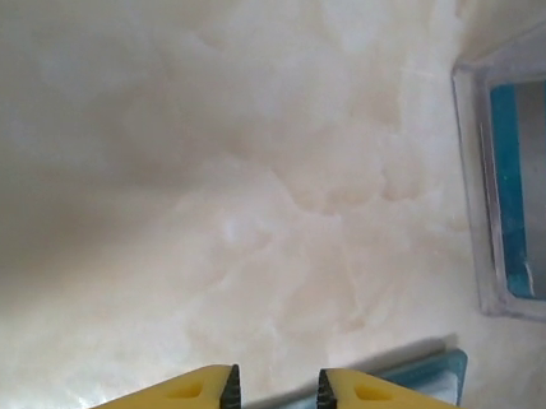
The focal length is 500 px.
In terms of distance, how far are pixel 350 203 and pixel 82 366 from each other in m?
0.086

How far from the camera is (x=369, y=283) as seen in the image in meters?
0.166

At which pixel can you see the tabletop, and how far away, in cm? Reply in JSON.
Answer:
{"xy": [132, 153], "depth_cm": 11.3}

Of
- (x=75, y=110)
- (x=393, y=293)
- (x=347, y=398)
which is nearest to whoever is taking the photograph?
(x=347, y=398)

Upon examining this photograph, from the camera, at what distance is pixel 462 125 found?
0.176m

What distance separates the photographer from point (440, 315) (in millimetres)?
192

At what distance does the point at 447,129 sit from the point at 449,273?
56 mm

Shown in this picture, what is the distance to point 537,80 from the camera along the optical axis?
0.518 ft

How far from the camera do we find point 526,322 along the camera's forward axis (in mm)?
233

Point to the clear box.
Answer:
[476,191]

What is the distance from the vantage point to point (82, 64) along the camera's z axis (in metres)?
0.103

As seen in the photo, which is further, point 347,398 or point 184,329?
point 184,329

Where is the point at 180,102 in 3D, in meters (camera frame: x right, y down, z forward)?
(-0.021, -0.024, 0.117)

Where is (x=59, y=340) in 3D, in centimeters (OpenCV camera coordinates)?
(-4.8, 3.1, 11.2)

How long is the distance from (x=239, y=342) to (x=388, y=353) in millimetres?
65

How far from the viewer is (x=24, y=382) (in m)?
0.110

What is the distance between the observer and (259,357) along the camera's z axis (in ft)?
0.479

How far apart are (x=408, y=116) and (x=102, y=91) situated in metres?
0.096

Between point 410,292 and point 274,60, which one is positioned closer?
point 274,60
